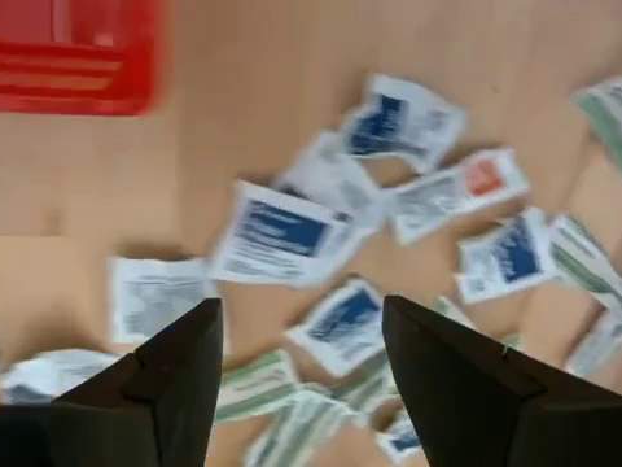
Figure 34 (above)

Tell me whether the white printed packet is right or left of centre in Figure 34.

right

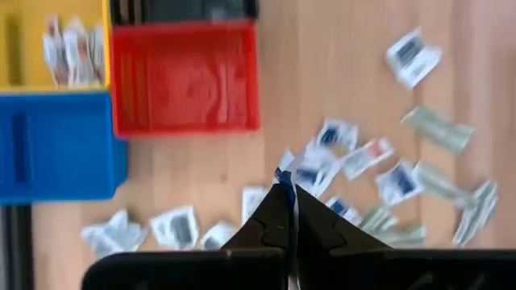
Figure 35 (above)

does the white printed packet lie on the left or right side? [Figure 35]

right

